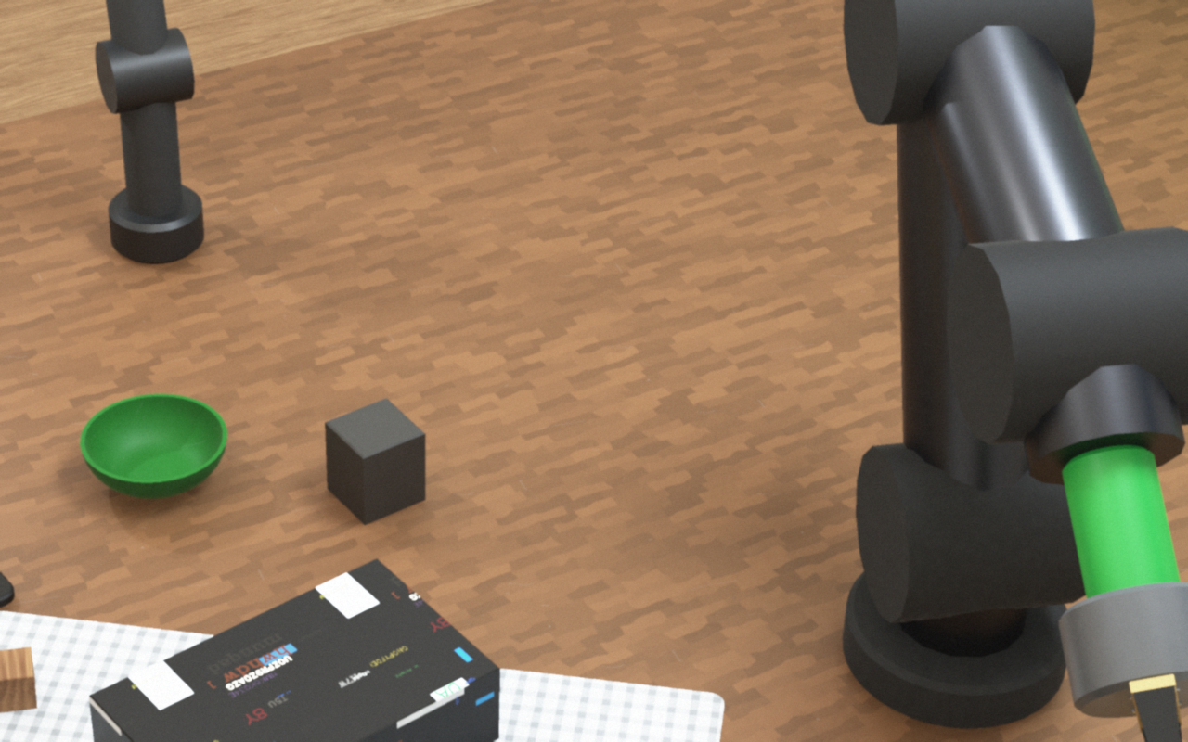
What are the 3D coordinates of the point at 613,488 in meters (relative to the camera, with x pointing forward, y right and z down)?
(1.752, 0.013, 0.078)

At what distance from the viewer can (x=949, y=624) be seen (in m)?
1.564

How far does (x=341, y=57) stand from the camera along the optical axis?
2.209 metres

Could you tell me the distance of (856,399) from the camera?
184.2 centimetres

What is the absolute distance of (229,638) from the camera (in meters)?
1.534

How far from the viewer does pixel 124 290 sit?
1.919 m

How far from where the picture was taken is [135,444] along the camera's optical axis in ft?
5.780

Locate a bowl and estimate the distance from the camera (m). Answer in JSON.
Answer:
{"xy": [154, 444], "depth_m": 1.765}

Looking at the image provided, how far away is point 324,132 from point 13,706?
0.689 metres

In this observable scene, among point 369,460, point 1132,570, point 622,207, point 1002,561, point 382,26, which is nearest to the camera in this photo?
point 1132,570

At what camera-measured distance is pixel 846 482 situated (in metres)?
1.765

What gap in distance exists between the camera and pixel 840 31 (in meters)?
2.273

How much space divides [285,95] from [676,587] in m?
0.678

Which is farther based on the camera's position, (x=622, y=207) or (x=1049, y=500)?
(x=622, y=207)

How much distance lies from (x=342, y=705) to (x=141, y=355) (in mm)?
452

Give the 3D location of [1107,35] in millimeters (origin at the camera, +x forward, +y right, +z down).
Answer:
(2284, 448, -292)

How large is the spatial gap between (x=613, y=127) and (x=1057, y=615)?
0.682 metres

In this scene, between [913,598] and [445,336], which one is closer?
[913,598]
